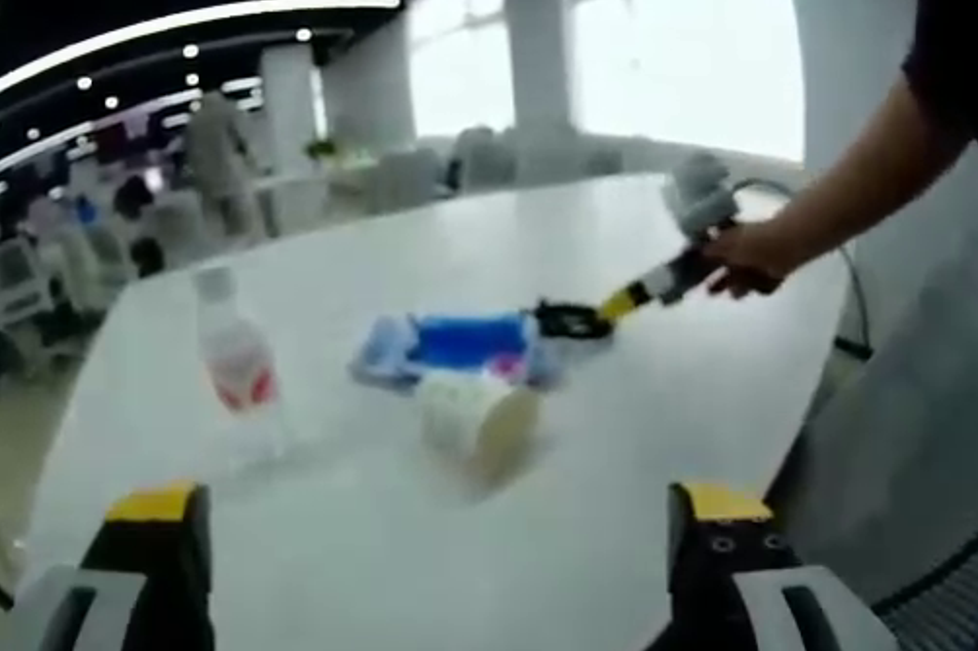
Q: If I'm looking into the lens and want the bottle @ (236,355) moved next to the white paper cup, do I move it to my left or right?
A: left
Q: Suppose the right side of the image were blacked out. Would the bottle @ (236,355) be hidden?
A: no
